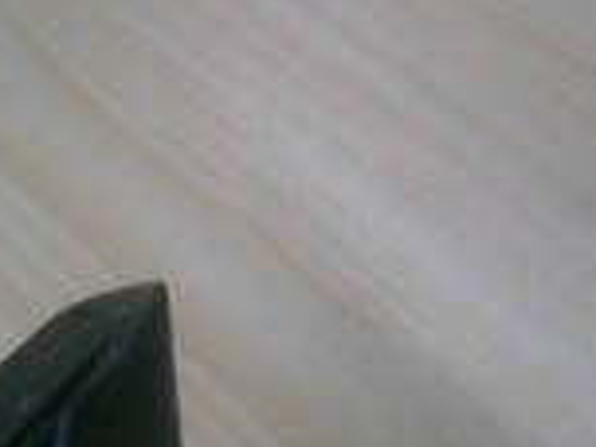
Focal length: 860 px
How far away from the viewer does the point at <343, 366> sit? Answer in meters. 0.133
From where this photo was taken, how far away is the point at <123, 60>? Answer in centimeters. 17.1
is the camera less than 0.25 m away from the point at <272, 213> Yep
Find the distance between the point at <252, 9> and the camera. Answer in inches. 6.7
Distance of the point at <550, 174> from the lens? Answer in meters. 0.139
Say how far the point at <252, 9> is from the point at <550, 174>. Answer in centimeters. 6.7
